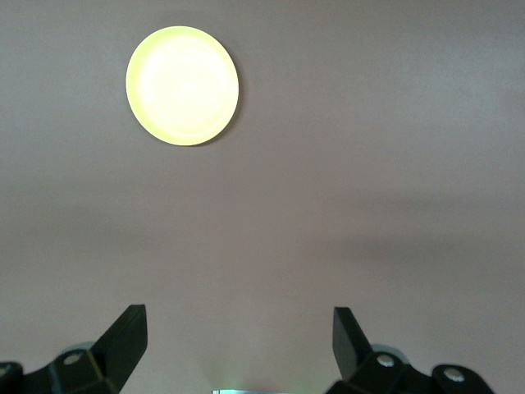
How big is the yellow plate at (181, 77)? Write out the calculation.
Physical size: about 18.7 cm
Edges: (182, 26), (182, 144)
Size in pixels = 144 - 26 = 118 px
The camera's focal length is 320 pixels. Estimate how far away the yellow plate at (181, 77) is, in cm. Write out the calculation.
Depth = focal length * physical size / size in pixels = 320 * 18.7 / 118 = 50.7 cm
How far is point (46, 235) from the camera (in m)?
0.604
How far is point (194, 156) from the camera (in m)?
0.558
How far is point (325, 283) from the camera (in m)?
0.598
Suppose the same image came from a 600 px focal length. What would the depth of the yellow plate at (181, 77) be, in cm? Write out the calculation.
Depth = focal length * physical size / size in pixels = 600 * 18.7 / 118 = 95.1 cm
